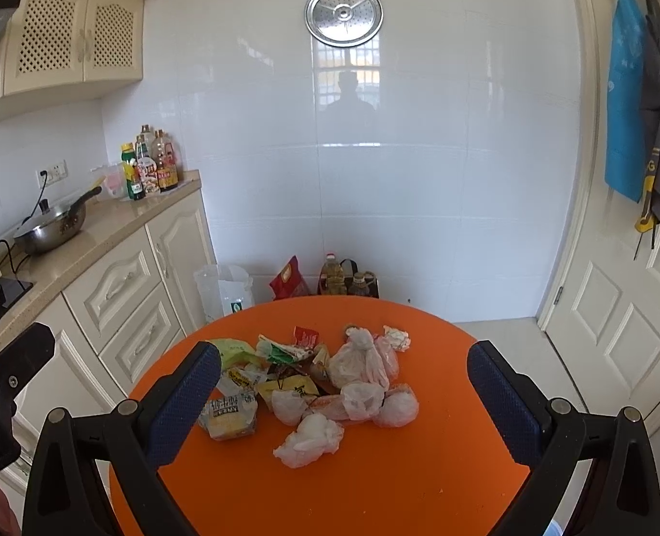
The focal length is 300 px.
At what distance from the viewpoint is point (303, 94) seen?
0.997m

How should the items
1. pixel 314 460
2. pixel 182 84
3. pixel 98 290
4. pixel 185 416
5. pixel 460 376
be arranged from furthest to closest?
pixel 182 84
pixel 98 290
pixel 460 376
pixel 314 460
pixel 185 416

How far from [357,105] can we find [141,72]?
102.6 cm

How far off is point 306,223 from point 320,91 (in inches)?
21.98

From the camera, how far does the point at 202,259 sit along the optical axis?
1.269 metres

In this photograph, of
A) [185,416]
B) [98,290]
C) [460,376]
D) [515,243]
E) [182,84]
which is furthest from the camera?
[515,243]

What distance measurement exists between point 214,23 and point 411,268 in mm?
1411

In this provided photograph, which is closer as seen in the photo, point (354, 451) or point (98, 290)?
point (354, 451)

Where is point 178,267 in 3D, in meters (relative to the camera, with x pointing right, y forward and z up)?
(-0.610, 1.084, 0.000)

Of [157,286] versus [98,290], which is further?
[157,286]

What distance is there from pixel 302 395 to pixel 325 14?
3.963 ft

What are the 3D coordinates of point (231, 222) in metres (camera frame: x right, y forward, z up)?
(-0.451, 1.290, 0.206)

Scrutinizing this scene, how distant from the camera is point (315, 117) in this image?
1.040m

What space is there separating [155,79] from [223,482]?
1.455m

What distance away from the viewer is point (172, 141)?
1.112 meters

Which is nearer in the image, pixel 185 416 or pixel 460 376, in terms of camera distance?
pixel 185 416

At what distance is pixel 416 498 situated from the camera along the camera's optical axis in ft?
0.763

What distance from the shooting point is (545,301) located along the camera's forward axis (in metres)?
1.312

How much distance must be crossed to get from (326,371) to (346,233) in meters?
0.941

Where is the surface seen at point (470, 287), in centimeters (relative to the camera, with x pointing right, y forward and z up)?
(69.3, 135.0, -9.9)

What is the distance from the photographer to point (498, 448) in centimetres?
26.5

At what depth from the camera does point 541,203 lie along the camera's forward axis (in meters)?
1.091

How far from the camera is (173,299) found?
1.055 meters
